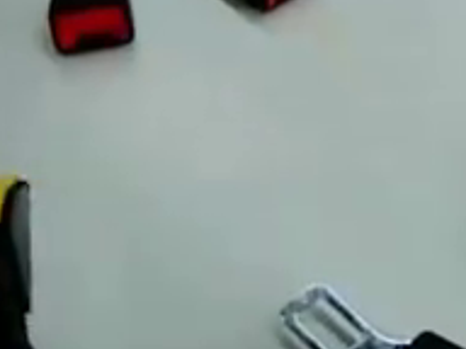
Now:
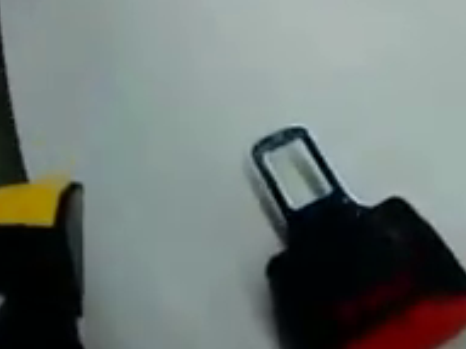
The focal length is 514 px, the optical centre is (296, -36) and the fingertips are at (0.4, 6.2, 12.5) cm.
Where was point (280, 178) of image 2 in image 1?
[314, 335]
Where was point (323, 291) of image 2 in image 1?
out of view
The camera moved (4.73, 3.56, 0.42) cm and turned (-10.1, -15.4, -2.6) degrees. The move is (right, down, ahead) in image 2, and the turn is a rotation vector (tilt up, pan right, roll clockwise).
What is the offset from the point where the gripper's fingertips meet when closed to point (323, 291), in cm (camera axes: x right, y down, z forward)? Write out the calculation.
Match in image 1: out of view, so can't triangulate
Estimated depth ≈ 10.9 cm
Right of the camera ≈ 0.7 cm
Down from the camera ≈ 8.1 cm
From the fingertips = (right, down, depth) - fingertips = (0.7, 8.1, 10.9) - (0.4, 6.2, 12.5) = (0.3, 1.9, -1.6) cm
Between the fingers? no
